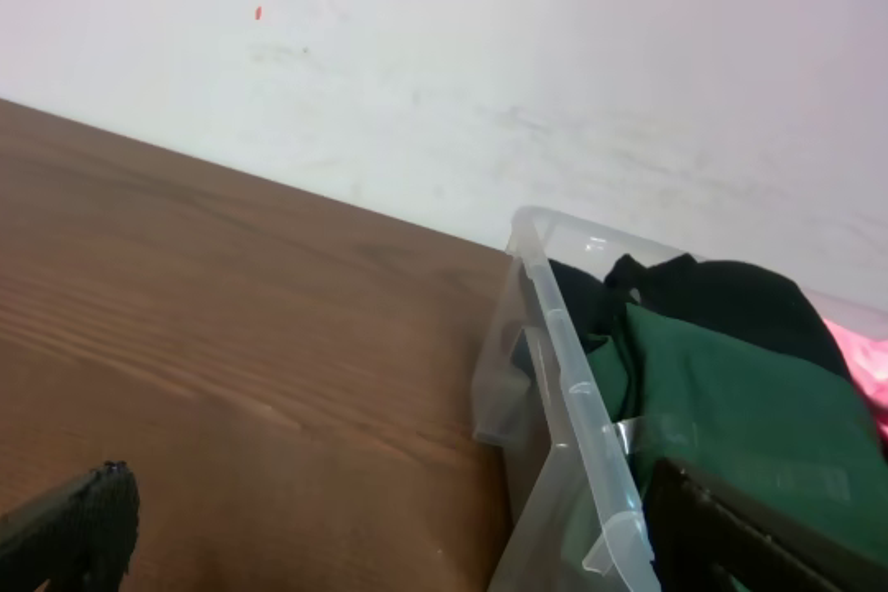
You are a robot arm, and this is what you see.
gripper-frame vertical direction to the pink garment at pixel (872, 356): Down.
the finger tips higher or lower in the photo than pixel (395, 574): Higher.
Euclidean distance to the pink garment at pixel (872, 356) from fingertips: 41.7 centimeters.
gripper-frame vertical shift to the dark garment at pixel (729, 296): 6.3 centimeters down.
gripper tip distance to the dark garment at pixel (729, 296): 29.7 centimeters.
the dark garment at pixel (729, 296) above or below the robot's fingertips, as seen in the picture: Above.
